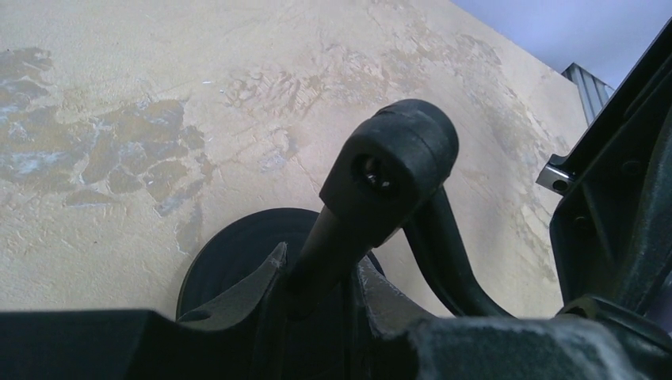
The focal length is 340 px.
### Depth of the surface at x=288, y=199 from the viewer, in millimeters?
231 mm

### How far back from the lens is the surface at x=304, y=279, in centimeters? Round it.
11 cm

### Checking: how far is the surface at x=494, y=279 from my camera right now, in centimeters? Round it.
27 cm

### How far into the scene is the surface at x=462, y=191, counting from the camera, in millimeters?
309 mm

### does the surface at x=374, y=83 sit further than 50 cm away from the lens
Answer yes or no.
no

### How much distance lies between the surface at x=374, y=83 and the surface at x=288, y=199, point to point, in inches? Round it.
7 in

